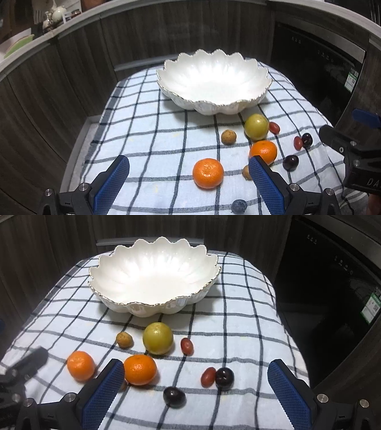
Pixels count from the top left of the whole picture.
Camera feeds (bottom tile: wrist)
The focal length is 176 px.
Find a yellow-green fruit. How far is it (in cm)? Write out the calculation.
Position in the image: (157, 337)
Edge pixels: (158, 322), (158, 355)
Span in pixels = 355 − 322 = 33 px
Actual span ≈ 4.9 cm
Distance = focal length × actual span ÷ span in pixels = 176 × 4.9 ÷ 33 = 26.1 cm
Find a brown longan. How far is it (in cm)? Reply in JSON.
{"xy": [125, 339], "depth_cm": 25.5}
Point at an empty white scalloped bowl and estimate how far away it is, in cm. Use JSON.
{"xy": [151, 276], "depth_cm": 42.8}
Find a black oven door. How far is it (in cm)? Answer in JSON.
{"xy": [336, 282], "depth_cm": 40.4}
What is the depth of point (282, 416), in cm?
17.9
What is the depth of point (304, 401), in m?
0.061
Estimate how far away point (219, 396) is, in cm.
21.0
